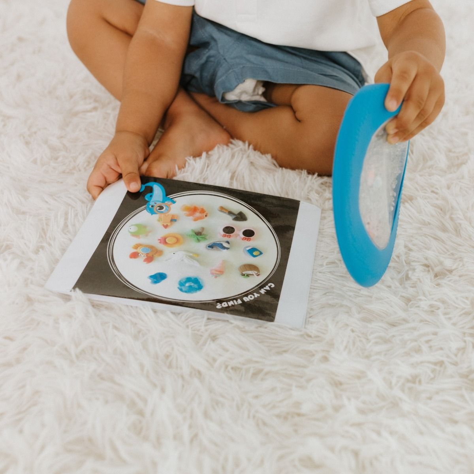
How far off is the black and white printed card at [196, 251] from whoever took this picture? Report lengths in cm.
87.9 centimeters
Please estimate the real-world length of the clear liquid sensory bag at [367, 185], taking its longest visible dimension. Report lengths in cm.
20.6 centimeters
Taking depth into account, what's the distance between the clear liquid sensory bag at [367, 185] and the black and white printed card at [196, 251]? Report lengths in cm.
22.6 centimeters
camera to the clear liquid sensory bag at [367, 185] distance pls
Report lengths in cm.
77.2 centimeters
